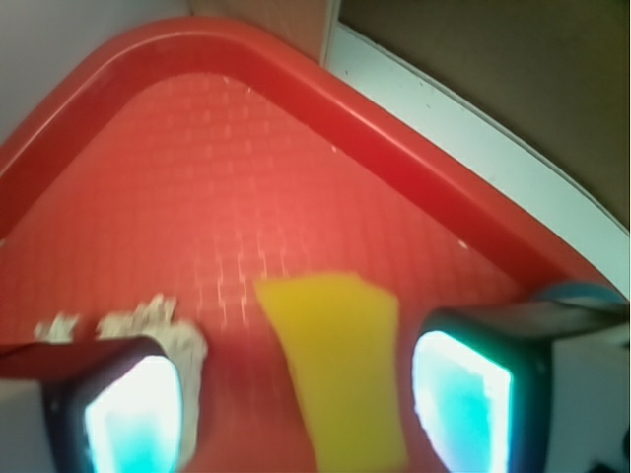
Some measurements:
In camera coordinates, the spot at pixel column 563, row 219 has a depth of 0.133m.
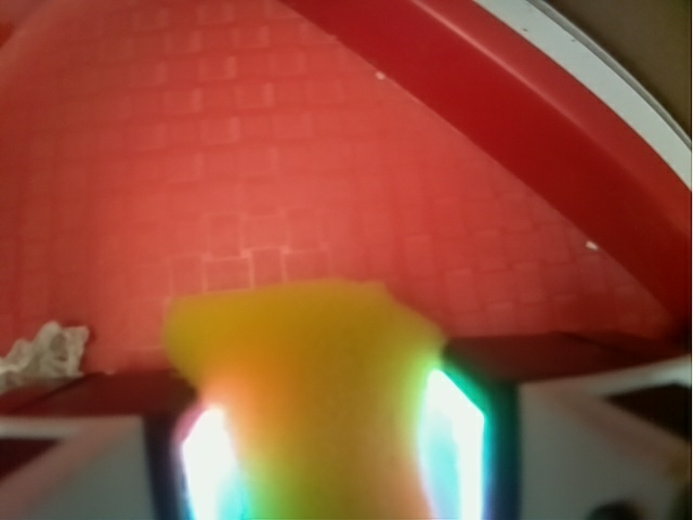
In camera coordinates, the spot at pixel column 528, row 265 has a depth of 0.073m.
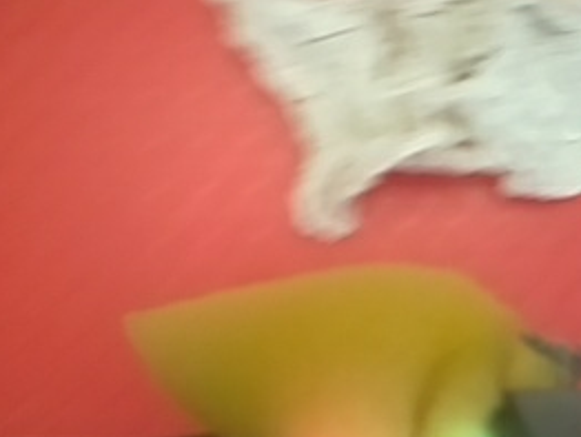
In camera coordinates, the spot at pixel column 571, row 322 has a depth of 0.167m.
